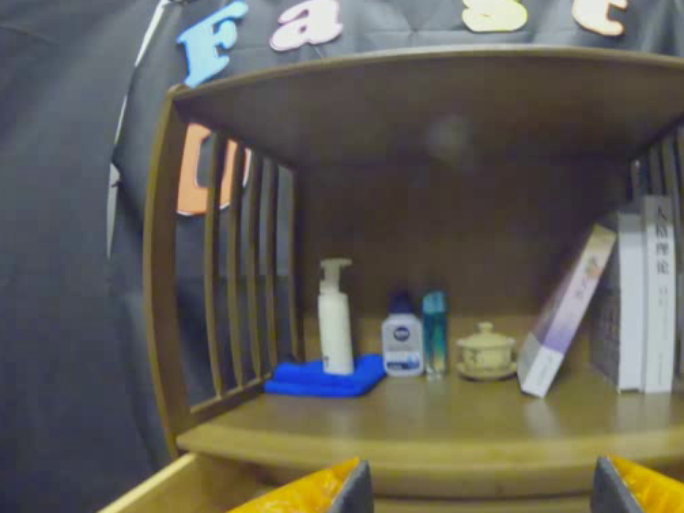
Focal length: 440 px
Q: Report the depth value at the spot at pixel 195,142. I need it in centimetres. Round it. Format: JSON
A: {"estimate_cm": 117}
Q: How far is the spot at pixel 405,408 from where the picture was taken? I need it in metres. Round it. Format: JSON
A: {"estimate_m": 0.46}
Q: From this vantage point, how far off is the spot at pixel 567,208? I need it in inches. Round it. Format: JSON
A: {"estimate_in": 23}
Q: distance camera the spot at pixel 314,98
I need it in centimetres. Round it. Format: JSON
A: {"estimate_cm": 43}
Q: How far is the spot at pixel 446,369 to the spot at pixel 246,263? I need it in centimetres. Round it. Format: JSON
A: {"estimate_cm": 33}
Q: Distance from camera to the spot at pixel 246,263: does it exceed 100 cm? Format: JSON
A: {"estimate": false}
